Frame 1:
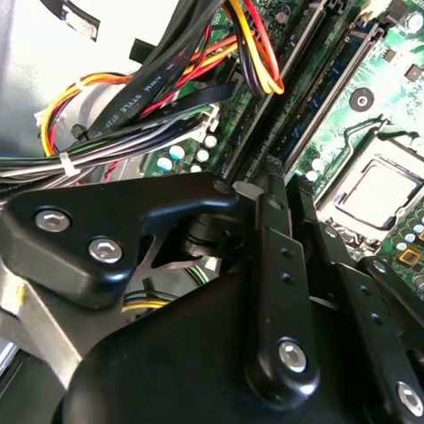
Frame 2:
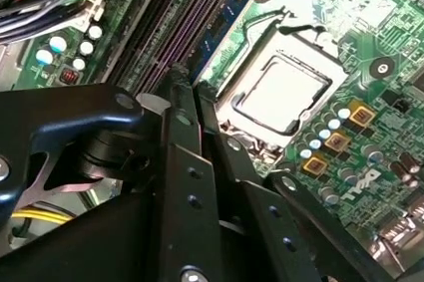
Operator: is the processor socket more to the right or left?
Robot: right
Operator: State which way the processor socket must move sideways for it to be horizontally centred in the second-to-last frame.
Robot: left
